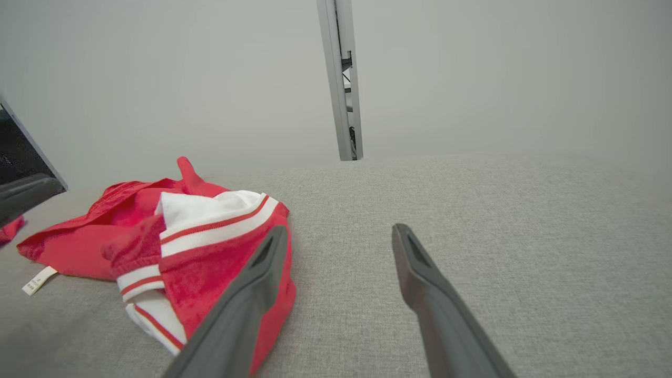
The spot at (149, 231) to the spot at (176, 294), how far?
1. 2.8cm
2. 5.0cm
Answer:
2
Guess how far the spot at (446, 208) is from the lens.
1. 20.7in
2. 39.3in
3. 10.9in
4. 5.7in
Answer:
3
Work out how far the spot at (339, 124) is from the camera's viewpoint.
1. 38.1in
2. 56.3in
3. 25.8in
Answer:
3
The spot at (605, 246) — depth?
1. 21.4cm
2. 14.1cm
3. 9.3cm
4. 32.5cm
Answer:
1
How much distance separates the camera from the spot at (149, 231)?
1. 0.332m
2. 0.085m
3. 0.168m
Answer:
3
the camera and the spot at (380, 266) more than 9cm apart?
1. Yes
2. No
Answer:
1
